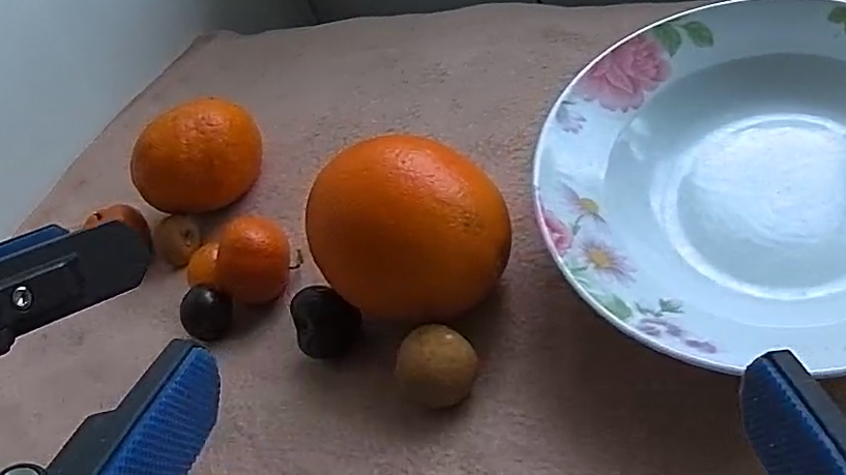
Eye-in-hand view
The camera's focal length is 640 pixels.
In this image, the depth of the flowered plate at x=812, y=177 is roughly 8.3 in.
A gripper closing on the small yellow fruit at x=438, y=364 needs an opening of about 1.0 in.
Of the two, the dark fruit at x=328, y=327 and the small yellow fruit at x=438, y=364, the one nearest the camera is the small yellow fruit.
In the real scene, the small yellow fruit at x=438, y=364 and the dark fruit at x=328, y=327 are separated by 2.0 in, point to point.
